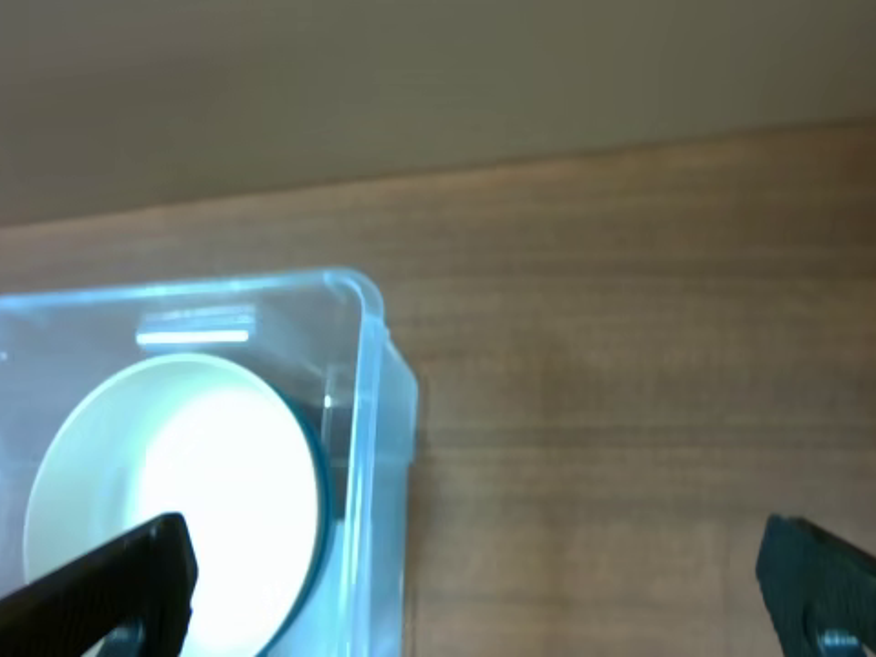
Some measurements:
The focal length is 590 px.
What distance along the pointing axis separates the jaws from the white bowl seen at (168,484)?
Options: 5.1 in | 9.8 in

9.8 in

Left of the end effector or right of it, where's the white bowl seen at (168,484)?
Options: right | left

left

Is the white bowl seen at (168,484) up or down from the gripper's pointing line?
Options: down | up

down

